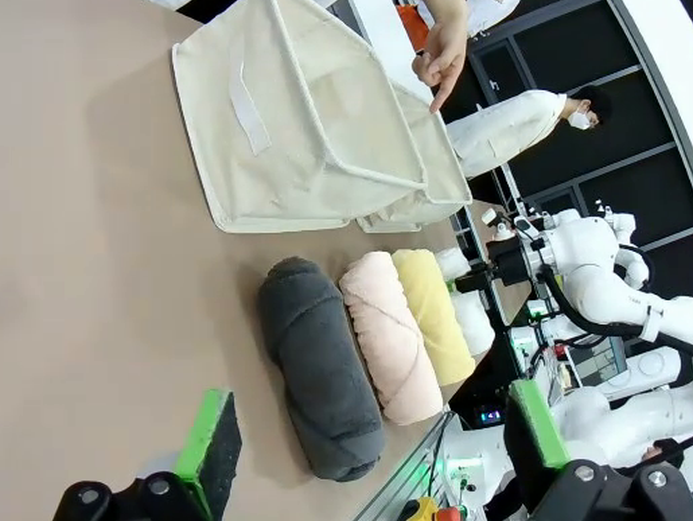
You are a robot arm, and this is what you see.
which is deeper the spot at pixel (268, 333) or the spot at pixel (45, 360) the spot at pixel (268, 333)
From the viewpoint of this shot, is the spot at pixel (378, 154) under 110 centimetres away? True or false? true
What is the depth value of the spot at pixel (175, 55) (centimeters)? 46.7 centimetres
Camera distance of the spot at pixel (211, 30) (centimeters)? 45.3 centimetres
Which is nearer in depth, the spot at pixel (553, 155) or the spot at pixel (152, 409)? the spot at pixel (152, 409)
